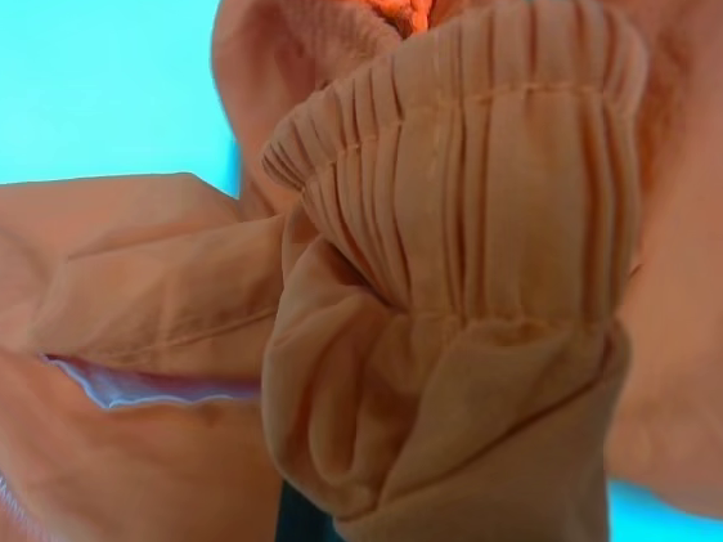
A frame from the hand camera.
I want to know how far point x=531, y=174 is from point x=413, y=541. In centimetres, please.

It comes to 5.0 cm.

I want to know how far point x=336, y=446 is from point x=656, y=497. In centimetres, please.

It comes to 10.5 cm.

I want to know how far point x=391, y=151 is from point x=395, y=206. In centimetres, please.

It comes to 0.7 cm.

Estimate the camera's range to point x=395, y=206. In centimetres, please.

It's roughly 6.4 cm from the lens.

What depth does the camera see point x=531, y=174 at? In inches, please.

Somewhere near 2.5 in.

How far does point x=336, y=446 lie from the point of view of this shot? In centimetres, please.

About 6.8 cm.

